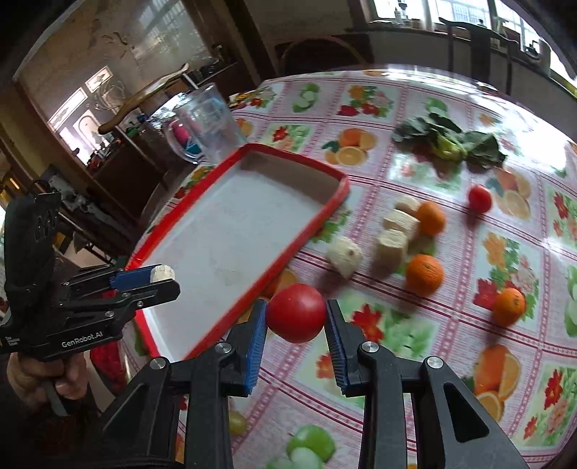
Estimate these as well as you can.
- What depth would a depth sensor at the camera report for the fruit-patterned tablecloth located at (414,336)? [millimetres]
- roughly 160 millimetres
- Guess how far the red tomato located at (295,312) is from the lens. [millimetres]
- roughly 103 millimetres
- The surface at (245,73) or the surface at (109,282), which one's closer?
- the surface at (109,282)
